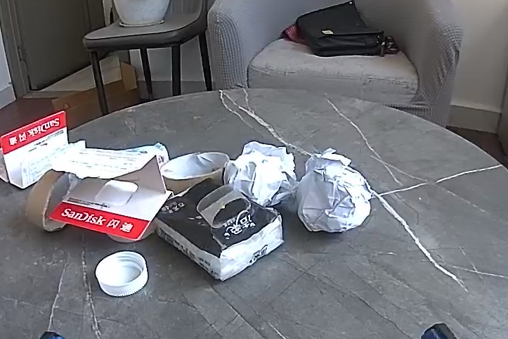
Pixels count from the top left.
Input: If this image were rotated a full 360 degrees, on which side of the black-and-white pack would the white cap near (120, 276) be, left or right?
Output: Left
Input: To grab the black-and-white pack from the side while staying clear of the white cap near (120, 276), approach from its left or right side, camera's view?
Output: Right
